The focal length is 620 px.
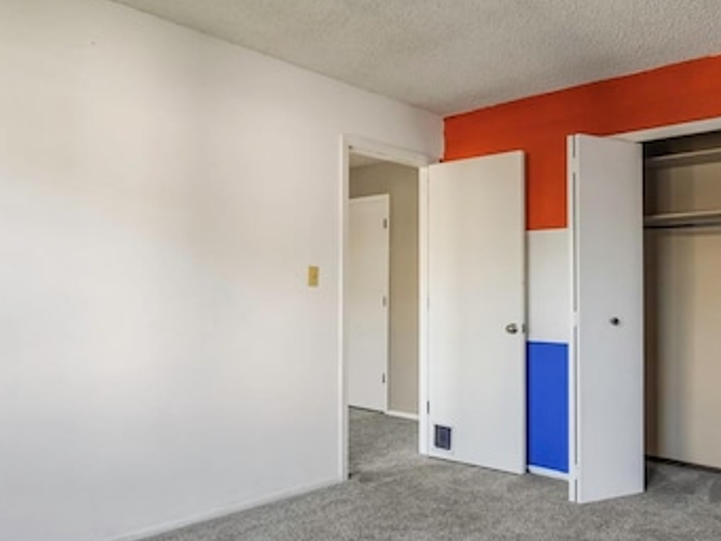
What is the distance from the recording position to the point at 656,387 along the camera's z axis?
396 centimetres

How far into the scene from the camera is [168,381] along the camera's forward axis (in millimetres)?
3214

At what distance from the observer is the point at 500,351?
4026 millimetres

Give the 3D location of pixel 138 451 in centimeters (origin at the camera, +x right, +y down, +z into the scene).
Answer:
(-103, 87, 310)

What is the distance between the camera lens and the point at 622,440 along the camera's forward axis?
10.9 ft

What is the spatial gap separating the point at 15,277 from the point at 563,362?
9.62 feet

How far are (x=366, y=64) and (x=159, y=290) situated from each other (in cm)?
171

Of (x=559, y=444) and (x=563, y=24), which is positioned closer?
(x=563, y=24)

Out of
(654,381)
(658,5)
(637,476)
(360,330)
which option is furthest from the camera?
(360,330)

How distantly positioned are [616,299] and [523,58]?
1.47 metres

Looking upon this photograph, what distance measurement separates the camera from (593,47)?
127 inches

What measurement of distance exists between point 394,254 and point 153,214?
10.0 feet

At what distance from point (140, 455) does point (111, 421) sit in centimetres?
23

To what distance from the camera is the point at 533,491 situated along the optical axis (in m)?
3.48

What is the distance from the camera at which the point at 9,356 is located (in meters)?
2.78

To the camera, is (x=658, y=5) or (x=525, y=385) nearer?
(x=658, y=5)

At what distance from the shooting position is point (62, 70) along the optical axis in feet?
9.76

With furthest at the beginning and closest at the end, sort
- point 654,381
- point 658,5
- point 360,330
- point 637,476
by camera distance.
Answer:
point 360,330 → point 654,381 → point 637,476 → point 658,5

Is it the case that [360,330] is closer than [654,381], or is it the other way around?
[654,381]

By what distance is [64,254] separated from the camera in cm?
293

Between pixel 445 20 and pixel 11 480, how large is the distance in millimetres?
2787

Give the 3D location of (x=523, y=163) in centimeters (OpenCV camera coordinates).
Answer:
(109, -70, 400)

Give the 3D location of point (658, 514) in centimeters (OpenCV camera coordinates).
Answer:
(157, 129, 297)
